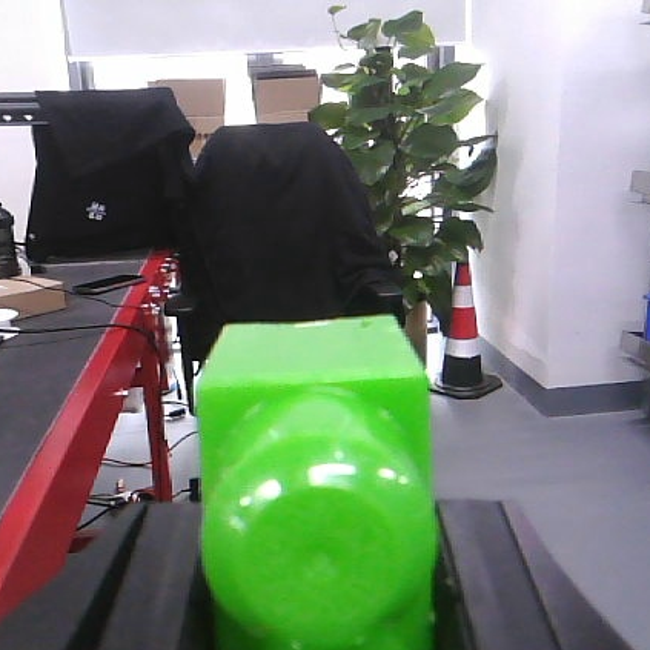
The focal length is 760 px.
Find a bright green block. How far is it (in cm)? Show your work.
Position in the image: (318, 537)
Endpoints: (203, 531), (435, 526)
Apparent size = √((435 − 203)² + (531 − 526)²) = 232 px
True size ≈ 2.7 cm
Depth = focal length × true size ÷ apparent size = 760 × 2.7 ÷ 232 = 8.8 cm
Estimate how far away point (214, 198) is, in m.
2.102
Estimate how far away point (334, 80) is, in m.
2.792
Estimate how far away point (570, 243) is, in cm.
250.5
